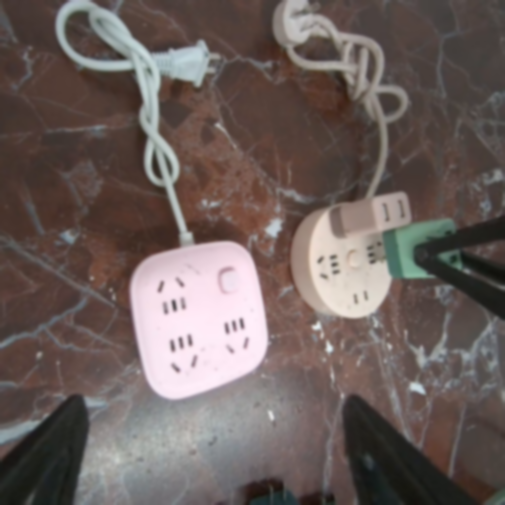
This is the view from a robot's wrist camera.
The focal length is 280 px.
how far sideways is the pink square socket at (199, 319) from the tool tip 1.1 cm left
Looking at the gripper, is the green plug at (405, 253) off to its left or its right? right
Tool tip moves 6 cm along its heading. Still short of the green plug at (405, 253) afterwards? yes
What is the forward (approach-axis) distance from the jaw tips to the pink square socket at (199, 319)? 10.2 cm
